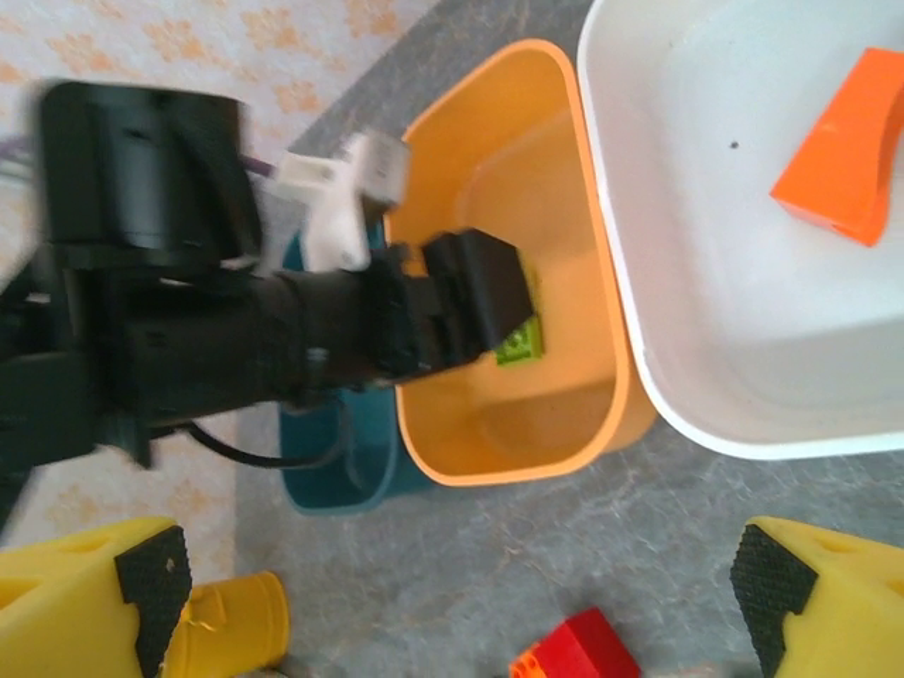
Suppose the red lego at (579, 650) got nudged directly away from the orange lego at (841, 149). Would it move to the right or left in the image?
left
In a mirrored copy of the camera image, which side of the red lego at (579, 650) would the orange lego at (841, 149) appear on: right or left?
left
